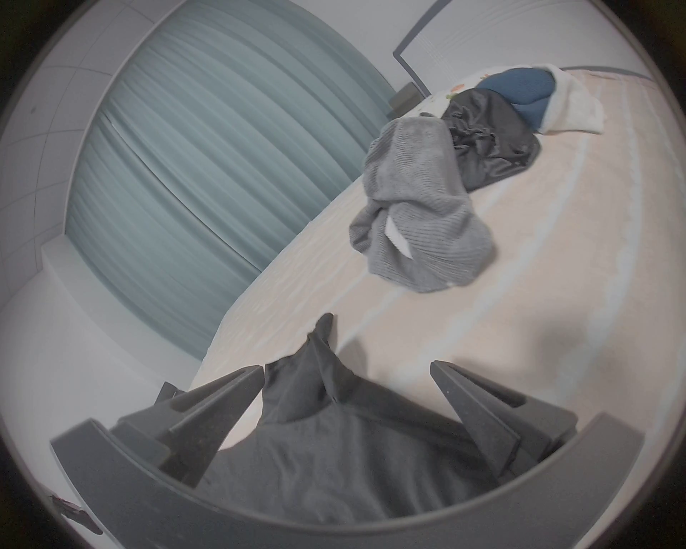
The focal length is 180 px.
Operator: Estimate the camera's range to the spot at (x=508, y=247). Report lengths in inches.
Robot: Approx. 4.8 in.
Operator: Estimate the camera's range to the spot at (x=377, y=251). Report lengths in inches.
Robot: Approx. 7.9 in.
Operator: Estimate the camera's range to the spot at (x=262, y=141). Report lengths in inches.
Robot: Approx. 39.3 in.
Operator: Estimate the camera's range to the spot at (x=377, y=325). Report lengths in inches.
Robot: Approx. 6.9 in.
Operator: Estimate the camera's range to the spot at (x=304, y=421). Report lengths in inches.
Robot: Approx. 5.6 in.
